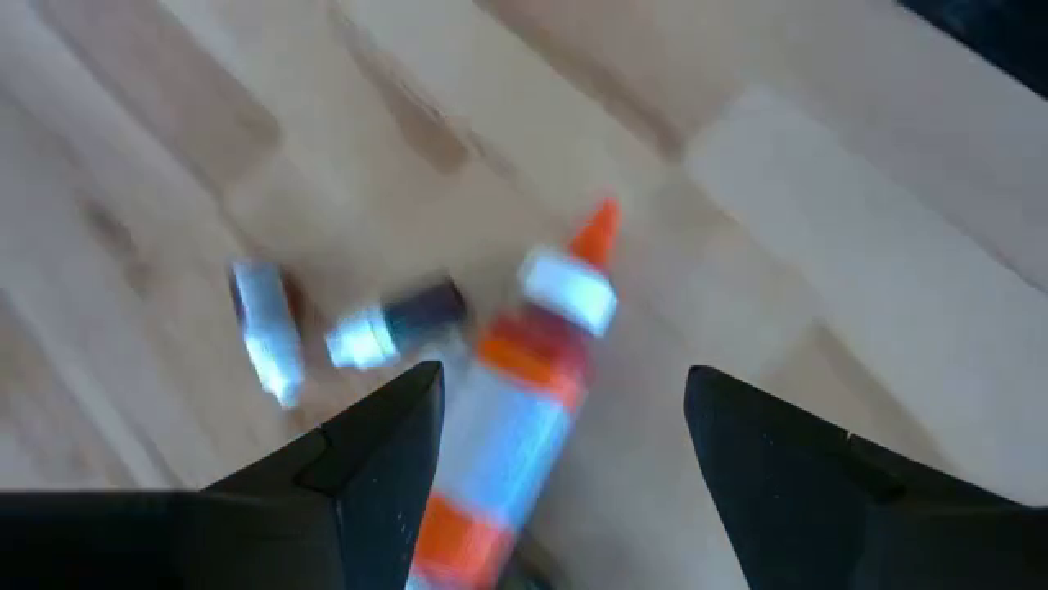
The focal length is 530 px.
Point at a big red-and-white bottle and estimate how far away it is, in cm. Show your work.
Location: (511, 417)
Edges: (462, 376), (573, 419)
Apparent size = sqrt((573 - 462)**2 + (419 - 376)**2) = 119 px
Physical size ~ 3.4 cm
Distance = focal length * physical size / apparent size = 530 * 3.4 / 119 = 15.1 cm
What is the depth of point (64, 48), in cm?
23.1
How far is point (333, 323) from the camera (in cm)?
19.3
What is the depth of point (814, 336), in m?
0.168
